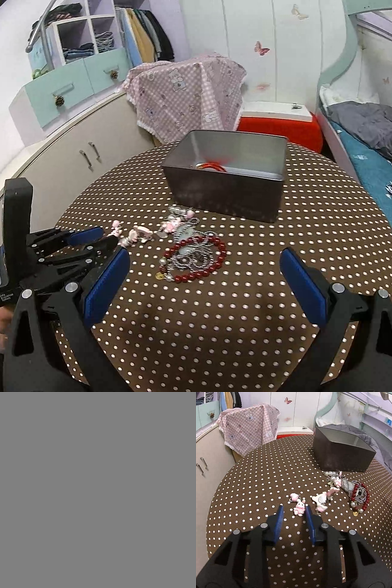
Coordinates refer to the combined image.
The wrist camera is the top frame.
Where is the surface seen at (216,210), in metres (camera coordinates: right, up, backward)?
(0.026, -0.018, -0.233)

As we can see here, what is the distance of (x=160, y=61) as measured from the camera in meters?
1.049

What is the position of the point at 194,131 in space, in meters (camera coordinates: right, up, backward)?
(-0.003, 0.096, -0.267)

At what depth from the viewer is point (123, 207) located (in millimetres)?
275

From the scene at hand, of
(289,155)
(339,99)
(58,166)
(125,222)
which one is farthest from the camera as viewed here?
(339,99)

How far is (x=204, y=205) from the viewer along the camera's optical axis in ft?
0.775

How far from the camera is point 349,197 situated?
20.7 centimetres

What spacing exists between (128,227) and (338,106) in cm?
144.1

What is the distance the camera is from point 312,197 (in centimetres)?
22.3

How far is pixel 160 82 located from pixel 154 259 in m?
0.988

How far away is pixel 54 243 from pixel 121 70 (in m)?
1.162

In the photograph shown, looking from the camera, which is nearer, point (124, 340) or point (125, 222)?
point (124, 340)

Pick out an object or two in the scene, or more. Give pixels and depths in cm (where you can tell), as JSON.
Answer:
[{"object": "red box", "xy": [280, 126], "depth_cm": 120.2}, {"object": "pink checked cloth", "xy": [186, 93], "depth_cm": 88.2}, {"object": "red bangle", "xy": [212, 165]}, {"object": "grey metal box", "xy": [225, 176], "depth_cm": 18.6}, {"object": "cabinet", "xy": [63, 168], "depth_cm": 64.1}, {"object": "bracelet", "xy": [197, 261]}]

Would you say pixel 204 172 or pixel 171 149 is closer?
pixel 204 172

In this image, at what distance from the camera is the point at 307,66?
3.369 ft

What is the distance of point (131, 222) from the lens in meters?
0.252

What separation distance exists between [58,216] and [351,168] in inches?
53.92

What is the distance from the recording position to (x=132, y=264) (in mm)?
202
